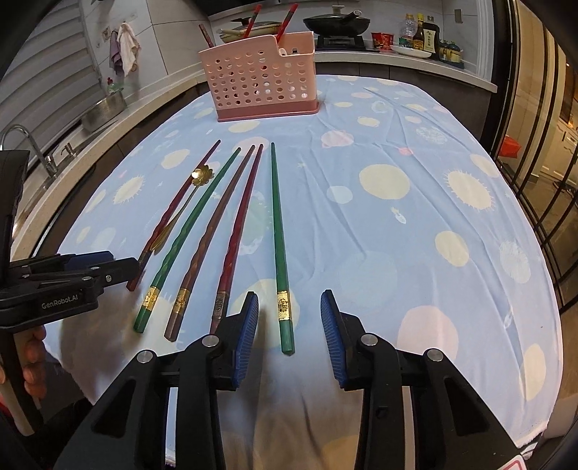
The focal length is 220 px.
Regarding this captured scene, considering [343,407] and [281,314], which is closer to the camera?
[343,407]

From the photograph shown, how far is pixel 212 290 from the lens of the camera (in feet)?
0.499

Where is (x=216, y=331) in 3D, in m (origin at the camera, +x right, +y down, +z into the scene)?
(-0.031, 0.037, 0.086)

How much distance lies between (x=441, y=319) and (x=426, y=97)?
0.538m

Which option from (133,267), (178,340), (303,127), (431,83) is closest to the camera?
(178,340)

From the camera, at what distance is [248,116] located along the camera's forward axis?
33.9 cm

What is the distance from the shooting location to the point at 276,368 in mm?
115

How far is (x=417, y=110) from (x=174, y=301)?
468mm

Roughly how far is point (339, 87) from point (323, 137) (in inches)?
11.08

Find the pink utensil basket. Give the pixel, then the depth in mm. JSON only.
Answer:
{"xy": [258, 78], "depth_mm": 280}

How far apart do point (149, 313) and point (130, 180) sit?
0.256 meters

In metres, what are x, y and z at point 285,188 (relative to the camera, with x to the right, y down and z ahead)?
(-0.004, -0.051, 0.207)

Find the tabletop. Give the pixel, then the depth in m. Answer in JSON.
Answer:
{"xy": [415, 224], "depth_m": 0.164}

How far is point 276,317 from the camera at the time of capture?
135mm

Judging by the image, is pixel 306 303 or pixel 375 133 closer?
pixel 306 303

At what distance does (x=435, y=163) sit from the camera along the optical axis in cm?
21.3

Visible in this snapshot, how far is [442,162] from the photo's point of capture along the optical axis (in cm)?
21.4

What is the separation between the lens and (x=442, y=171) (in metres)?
0.203

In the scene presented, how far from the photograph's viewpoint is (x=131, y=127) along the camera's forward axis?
1.560 ft
